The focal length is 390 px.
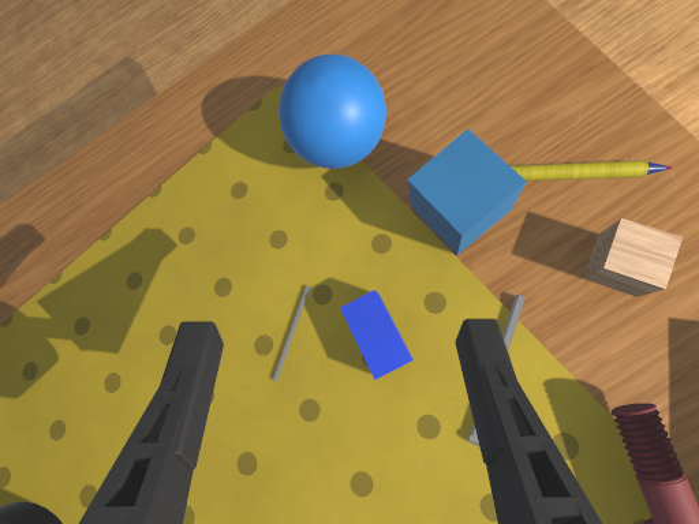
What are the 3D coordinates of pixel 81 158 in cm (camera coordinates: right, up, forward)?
(-22.3, 8.6, 32.5)

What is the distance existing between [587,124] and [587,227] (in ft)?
0.222

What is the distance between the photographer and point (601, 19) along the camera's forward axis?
106.5 cm

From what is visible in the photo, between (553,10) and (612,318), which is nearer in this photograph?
(612,318)

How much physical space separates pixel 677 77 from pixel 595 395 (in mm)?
1175

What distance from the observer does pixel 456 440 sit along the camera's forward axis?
8.67 inches

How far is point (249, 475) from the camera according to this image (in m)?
0.239

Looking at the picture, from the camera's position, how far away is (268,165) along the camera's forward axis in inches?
11.23

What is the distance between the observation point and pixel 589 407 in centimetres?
21.1

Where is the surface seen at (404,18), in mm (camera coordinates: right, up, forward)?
(41, 182, 291)

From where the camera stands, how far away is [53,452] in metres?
0.269

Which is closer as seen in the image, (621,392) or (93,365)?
(621,392)

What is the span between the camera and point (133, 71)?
137.1 cm

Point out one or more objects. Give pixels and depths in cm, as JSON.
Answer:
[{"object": "bolt", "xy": [655, 466], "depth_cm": 18.1}, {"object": "pen", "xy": [589, 169], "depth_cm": 23.1}, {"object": "ball", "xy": [332, 111], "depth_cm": 21.3}, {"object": "cube", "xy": [634, 258], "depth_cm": 19.8}, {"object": "block", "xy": [376, 335], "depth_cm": 22.0}]

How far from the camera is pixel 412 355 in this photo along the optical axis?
23.5 cm

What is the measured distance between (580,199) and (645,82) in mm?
1071

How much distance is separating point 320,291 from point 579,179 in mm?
176

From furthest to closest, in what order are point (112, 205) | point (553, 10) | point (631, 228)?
point (112, 205)
point (553, 10)
point (631, 228)
